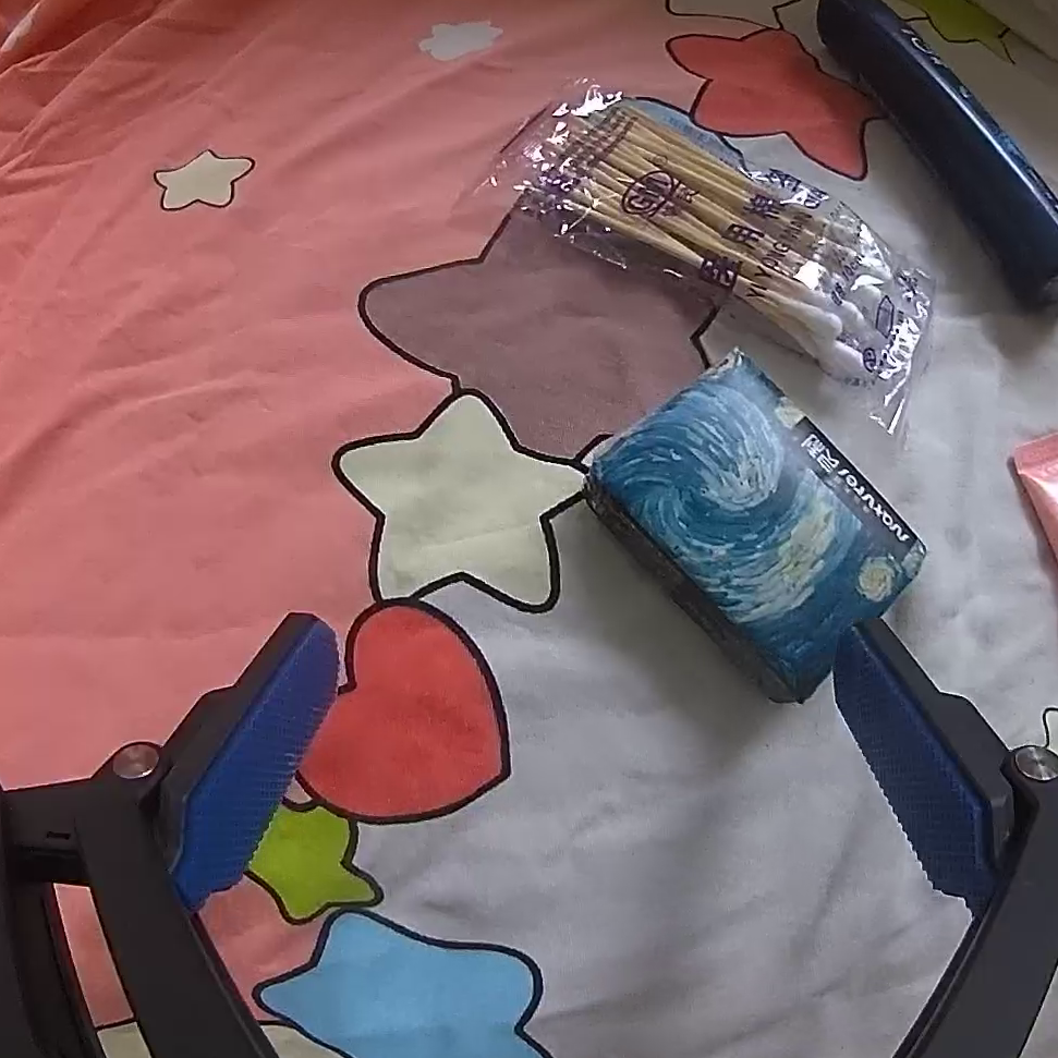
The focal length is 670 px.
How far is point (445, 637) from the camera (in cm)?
13.8
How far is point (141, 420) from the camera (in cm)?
14.8
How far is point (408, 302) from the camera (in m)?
0.166
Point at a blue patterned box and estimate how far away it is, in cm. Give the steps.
Location: (727, 493)
Edge pixels: (676, 599), (835, 449)
Size in the image = sqrt((835 - 676)^2 + (599 - 449)^2) = 219 px
Actual size ≈ 4.6 cm
Depth = focal length * actual size / size in the image = 670 * 4.6 / 219 = 14.1 cm
